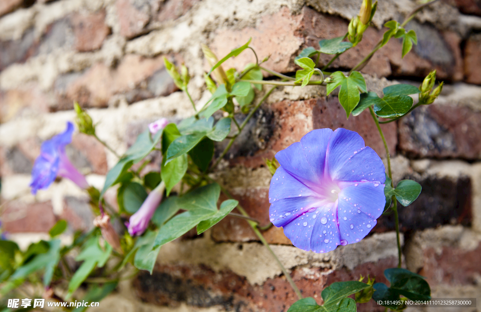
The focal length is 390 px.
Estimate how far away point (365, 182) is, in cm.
20.8
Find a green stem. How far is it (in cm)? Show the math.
Location: (392, 186)
Edge pixels: (370, 106), (399, 267)
Size in the image = √((399 - 370)² + (267 - 106)²) = 164 px
Actual size ≈ 10.8 cm
Distance = focal length × actual size / size in the image = 390 × 10.8 / 164 = 25.7 cm
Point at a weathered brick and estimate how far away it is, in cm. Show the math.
Location: (325, 26)
Edge pixels: (215, 36), (461, 59)
Size in the image = √((461 - 215)² + (59 - 36)²) = 247 px
Actual size ≈ 19.5 cm
Distance = focal length × actual size / size in the image = 390 × 19.5 / 247 = 30.8 cm
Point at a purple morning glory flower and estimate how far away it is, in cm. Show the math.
Location: (326, 190)
Edge pixels: (297, 246), (357, 134)
Size in the image = √((357 - 297)² + (246 - 134)²) = 127 px
Actual size ≈ 7.2 cm
Distance = focal length × actual size / size in the image = 390 × 7.2 / 127 = 22.1 cm
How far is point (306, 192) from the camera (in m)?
0.230
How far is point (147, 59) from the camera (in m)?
0.374
